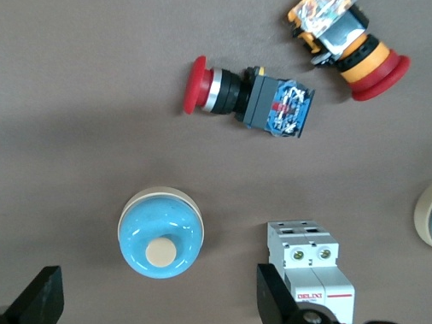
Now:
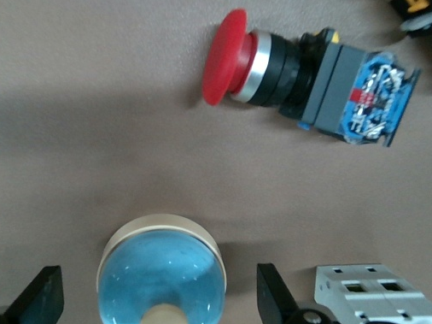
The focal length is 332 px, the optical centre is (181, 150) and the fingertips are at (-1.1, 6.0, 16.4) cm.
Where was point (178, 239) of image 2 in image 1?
[171, 201]
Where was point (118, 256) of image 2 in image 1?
[131, 213]
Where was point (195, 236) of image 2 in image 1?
[181, 199]
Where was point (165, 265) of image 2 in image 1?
[162, 216]
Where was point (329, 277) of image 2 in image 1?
[273, 227]
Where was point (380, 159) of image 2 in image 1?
[302, 146]
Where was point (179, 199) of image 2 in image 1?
[171, 176]
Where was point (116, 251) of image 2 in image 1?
[130, 210]
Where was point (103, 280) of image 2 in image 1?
[122, 228]
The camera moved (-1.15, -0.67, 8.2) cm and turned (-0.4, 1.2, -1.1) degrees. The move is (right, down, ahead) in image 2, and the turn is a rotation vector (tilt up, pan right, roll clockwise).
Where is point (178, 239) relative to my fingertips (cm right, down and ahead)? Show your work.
In image 1: (171, 201)
Lens distortion: small
With the camera's turn undone = (171, 201) rotated by (0.4, -1.2, 1.1) degrees = (163, 198)
Parallax in y = 198 - 239 = -41 px
Pixels from centre = 198 - 150 = 48 px
Depth = (focal length · move down - pixels from centre · move ahead) / parallax = (332 · (-0.67) - 48 · 8.2) / (-41) = (-222.44 - 393.6) / (-41) = -616.04 / (-41) = 15.0 cm
Right of the camera = (x - centre x) · depth / focal length = (178 - 181) · 15.0 / 332 = -0.1 cm
Down from the camera = (y - centre y) · depth / focal length = (239 - 150) · 15.0 / 332 = 4.0 cm
Offset = (right, down, depth) - fingertips = (-0.1, 4.0, 15.0) - (-1.1, 6.0, 16.4) = (1.0, -2.0, -1.4) cm
Is that point where the fingertips would close? no
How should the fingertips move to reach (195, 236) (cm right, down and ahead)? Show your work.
In image 1: (181, 199)
Lens distortion: small
With the camera's turn undone = (181, 199) rotated by (0.4, -1.2, 1.1) degrees = (173, 197)
Parallax in y = 197 - 236 = -39 px
Pixels from centre = 197 - 150 = 47 px
Depth = (focal length · move down - pixels from centre · move ahead) / parallax = (332 · (-0.67) - 47 · 8.2) / (-39) = (-222.44 - 385.4) / (-39) = -607.84 / (-39) = 15.6 cm
Right of the camera = (x - centre x) · depth / focal length = (195 - 181) · 15.6 / 332 = 0.7 cm
Down from the camera = (y - centre y) · depth / focal length = (236 - 150) · 15.6 / 332 = 4.0 cm
Offset = (right, down, depth) - fingertips = (0.7, 4.0, 15.6) - (-1.1, 6.0, 16.4) = (1.8, -2.0, -0.8) cm
Is that point where the fingertips would close? no
